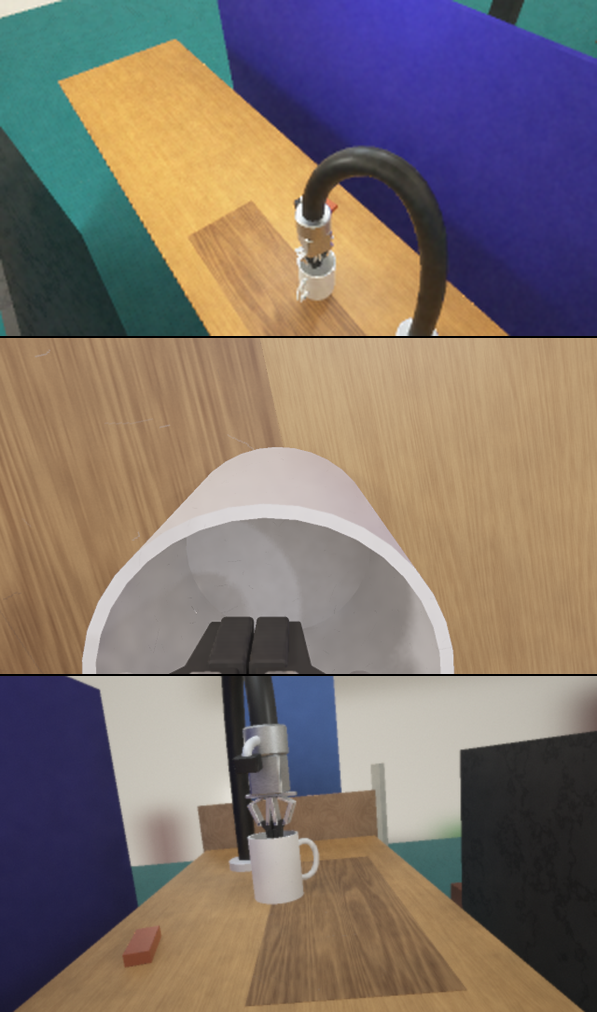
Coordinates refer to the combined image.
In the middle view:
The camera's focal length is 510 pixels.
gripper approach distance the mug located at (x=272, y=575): 9 cm
